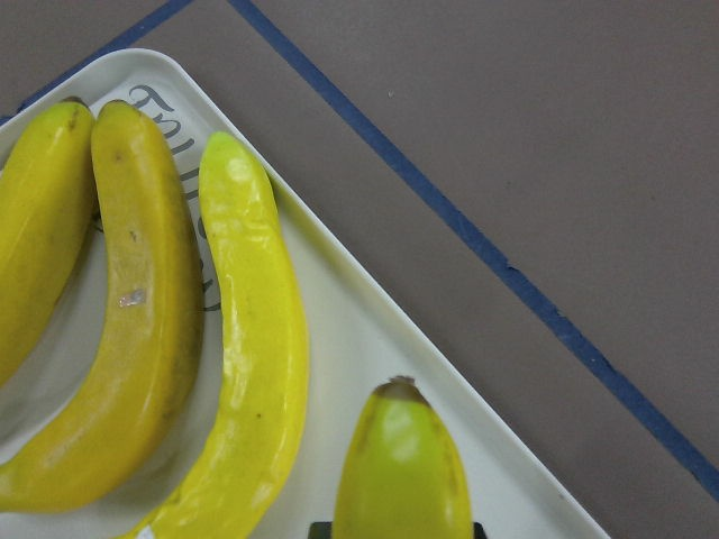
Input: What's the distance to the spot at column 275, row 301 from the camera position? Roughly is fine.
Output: It's roughly 9 in from the lens.
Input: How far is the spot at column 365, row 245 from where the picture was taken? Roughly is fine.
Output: Its depth is about 10 in.
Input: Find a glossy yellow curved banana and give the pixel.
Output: column 402, row 472
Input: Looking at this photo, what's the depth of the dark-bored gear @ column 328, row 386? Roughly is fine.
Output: I don't see the dark-bored gear anywhere in the frame.
